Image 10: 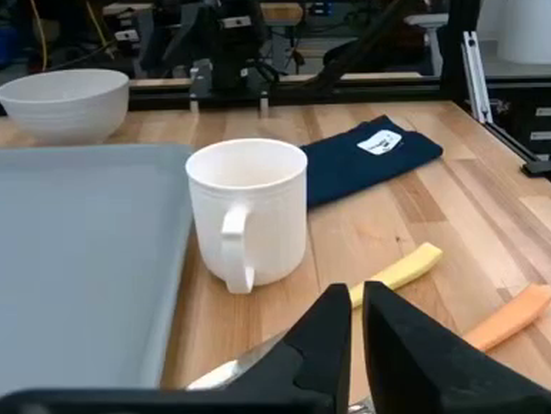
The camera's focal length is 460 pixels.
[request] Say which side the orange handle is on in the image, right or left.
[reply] Right
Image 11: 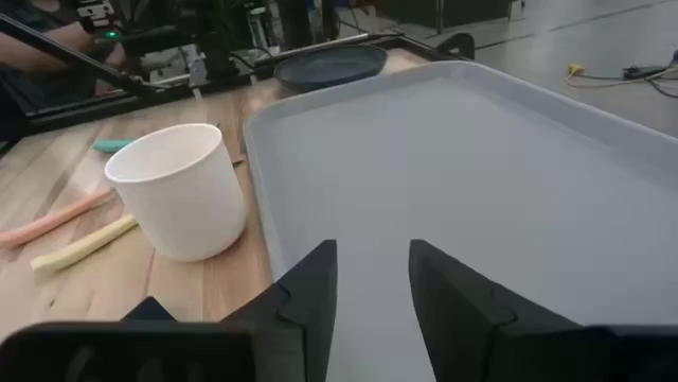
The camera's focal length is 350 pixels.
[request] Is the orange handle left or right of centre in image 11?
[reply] Left
